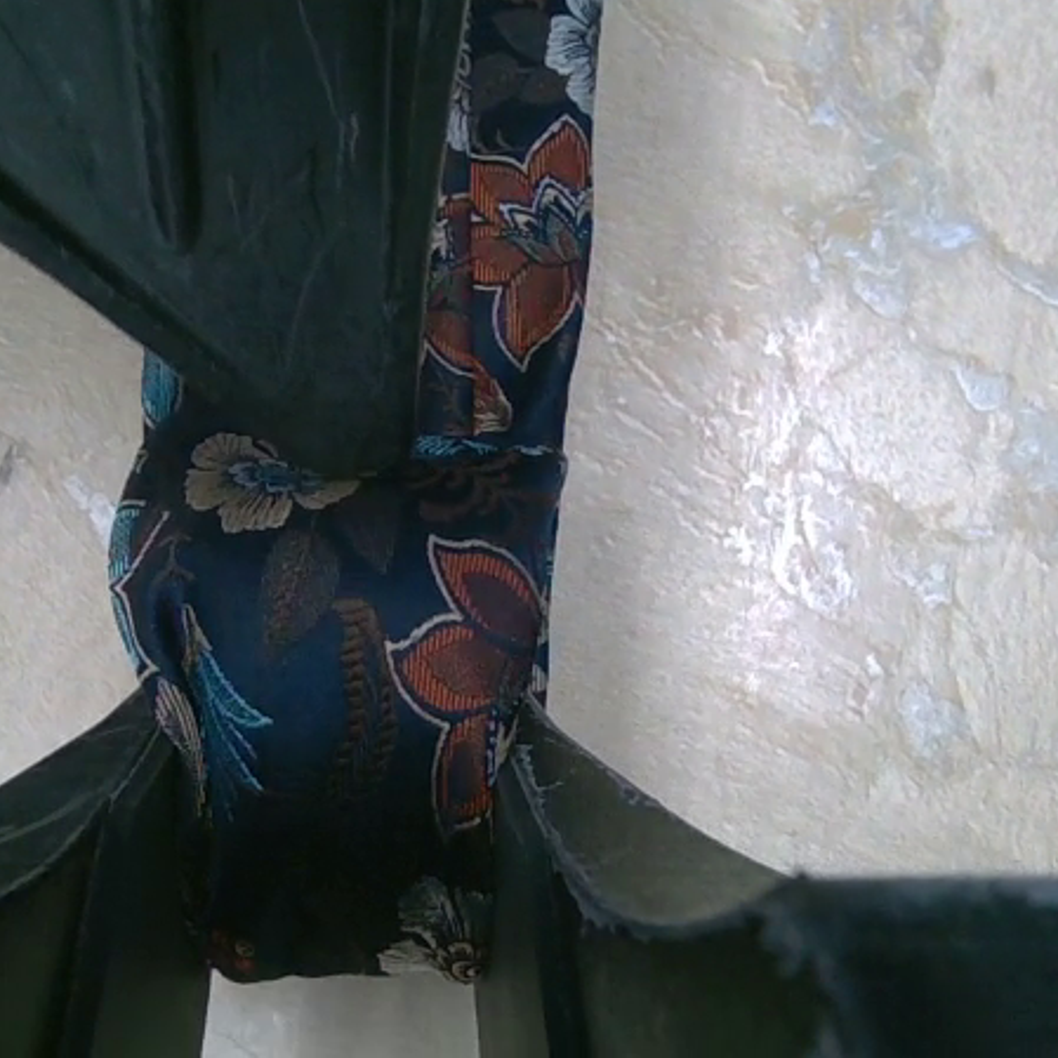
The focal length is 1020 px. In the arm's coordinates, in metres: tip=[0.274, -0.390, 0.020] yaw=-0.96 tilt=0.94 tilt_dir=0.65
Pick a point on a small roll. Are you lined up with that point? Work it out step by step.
Small roll: pixel (345, 637)
Where the gripper would land if it went straight down: (349, 664)
Gap right in the image ≈ 0.003 m
Gap up in the image ≈ 0.005 m
Image right, in the arm's axes = (cos(yaw), sin(yaw)) = (cos(-0.96), sin(-0.96)) = (0.574, -0.819)
Image up, in the arm's axes = (-sin(yaw), cos(yaw)) = (0.819, 0.574)
Move = gap right · image right + gap up · image up = 0.003 · (0.574, -0.819) + 0.005 · (0.819, 0.574) = (0.006, 0.000) m
Goal = tip + move = (0.274, -0.390) + (0.006, 0.000) = (0.280, -0.390) m
Distance to move = √(0.006² + 0.000²) = 0.006 m
Lined up (within 0.02 m)? 0.006 < 0.02, so yes
